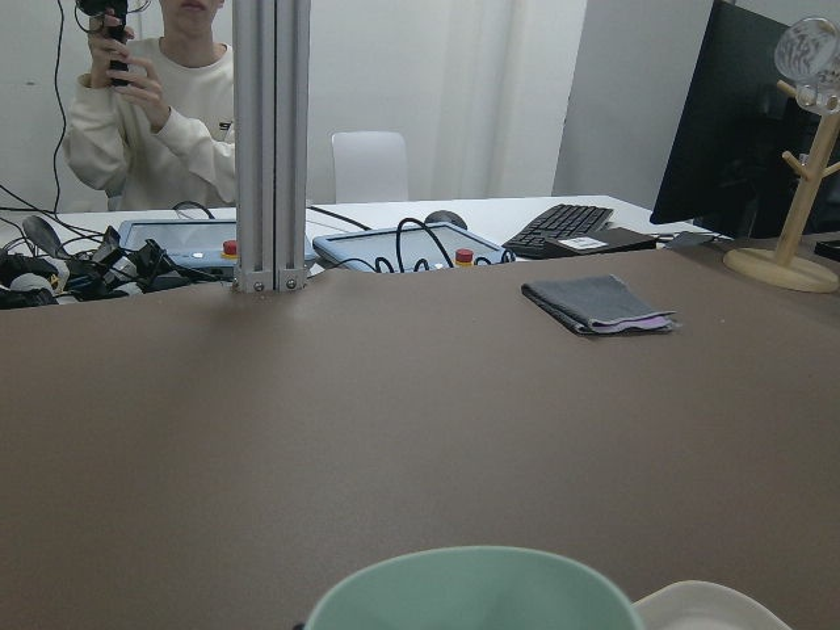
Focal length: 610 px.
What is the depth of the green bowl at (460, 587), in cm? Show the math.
Real span ≈ 8.7 cm
Edges: (332, 588), (617, 588)
Span in pixels = 617 − 332 = 285 px
Depth = focal length × real span / span in pixels = 610 × 8.7 / 285 = 18.6 cm
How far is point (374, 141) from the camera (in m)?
2.32
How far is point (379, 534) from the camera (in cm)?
33.2
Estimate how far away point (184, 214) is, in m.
1.18
